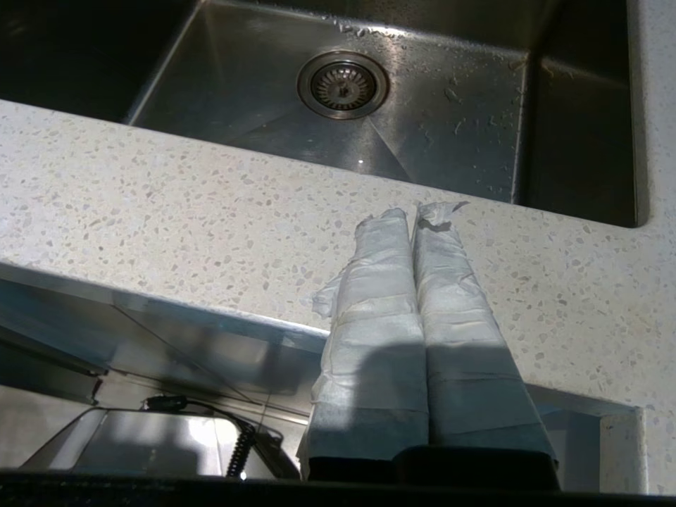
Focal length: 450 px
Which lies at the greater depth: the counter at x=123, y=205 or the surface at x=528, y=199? the surface at x=528, y=199
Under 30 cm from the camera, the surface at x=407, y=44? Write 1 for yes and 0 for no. 0
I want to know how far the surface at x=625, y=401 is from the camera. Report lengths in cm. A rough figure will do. 20 cm
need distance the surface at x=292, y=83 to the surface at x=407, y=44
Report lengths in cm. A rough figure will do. 17 cm
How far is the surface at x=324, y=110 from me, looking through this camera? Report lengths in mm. 566 mm
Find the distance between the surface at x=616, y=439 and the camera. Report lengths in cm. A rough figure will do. 21 cm
